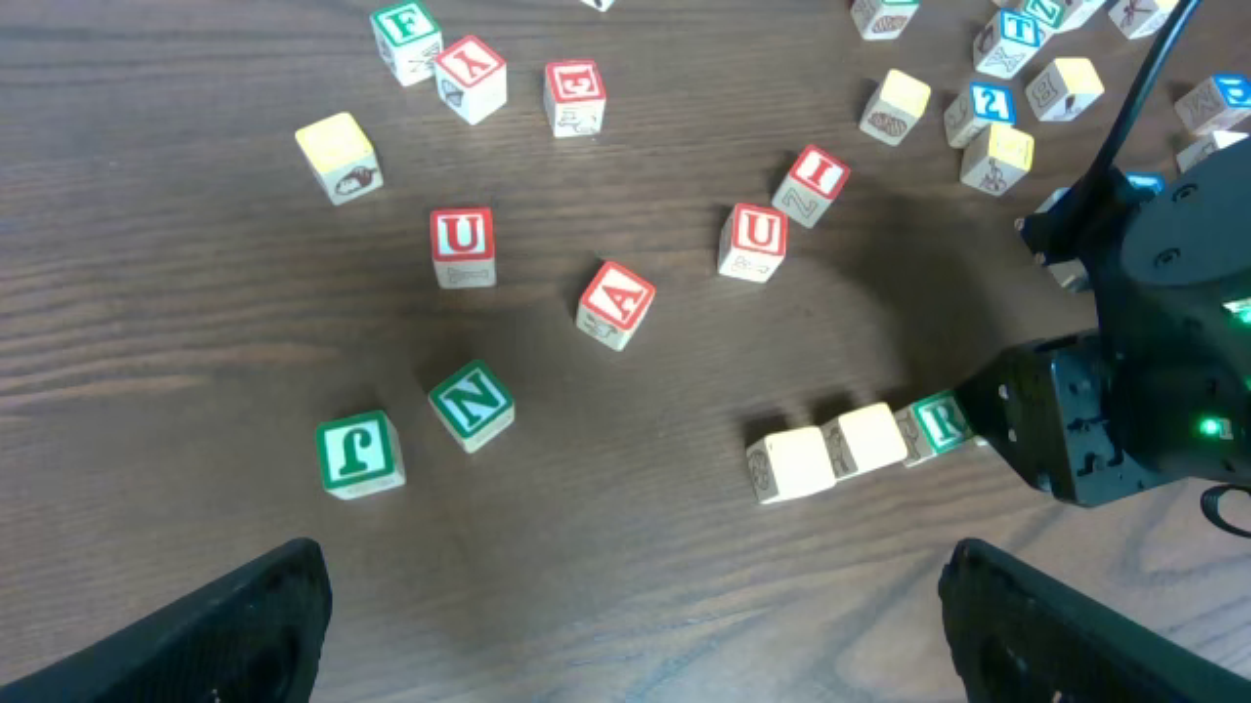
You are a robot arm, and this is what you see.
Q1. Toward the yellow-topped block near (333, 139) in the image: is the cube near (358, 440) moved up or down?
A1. up

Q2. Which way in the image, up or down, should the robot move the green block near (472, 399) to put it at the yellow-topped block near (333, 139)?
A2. up

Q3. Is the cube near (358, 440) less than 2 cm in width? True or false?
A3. False.

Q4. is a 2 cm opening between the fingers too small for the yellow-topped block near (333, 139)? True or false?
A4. True.

